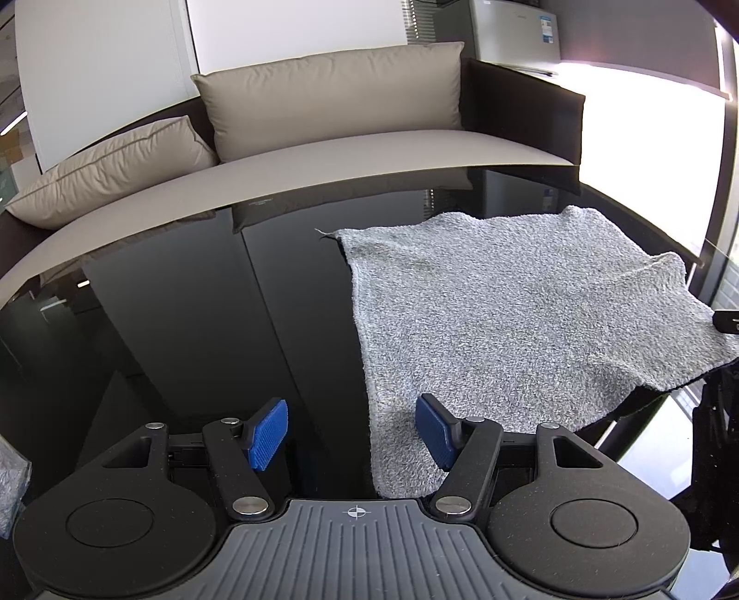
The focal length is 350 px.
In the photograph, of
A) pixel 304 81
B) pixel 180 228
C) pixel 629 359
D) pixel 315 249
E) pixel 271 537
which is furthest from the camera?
pixel 304 81

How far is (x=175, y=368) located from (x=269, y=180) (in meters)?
0.612

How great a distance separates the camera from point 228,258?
361 millimetres

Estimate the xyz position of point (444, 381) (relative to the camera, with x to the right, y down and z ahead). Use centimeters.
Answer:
(5.0, 3.2, 18.4)

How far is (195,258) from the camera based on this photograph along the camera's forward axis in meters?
0.380

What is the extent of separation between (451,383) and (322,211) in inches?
12.20

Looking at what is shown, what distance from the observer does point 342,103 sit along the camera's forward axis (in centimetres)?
102.2

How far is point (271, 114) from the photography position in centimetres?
102.1

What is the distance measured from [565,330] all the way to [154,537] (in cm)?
23.3

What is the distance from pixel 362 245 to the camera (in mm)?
311

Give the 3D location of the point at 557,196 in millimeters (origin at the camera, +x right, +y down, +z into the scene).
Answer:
(275, -172, 385)

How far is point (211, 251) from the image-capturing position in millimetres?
387

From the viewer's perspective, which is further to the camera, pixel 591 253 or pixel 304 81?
pixel 304 81

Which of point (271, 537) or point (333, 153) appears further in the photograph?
point (333, 153)

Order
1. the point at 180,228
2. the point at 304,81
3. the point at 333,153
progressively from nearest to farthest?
the point at 180,228 → the point at 333,153 → the point at 304,81

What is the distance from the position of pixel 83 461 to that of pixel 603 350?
35.5 centimetres

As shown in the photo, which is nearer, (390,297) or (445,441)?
(445,441)

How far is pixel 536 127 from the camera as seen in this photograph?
0.838 metres

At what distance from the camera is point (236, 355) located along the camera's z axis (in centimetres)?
23.5

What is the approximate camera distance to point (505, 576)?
0.041 metres

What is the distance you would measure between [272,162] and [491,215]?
73.4 centimetres

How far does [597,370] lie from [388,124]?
118.7 cm

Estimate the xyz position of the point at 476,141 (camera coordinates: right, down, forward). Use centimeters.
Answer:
(36.6, -54.5, 87.8)
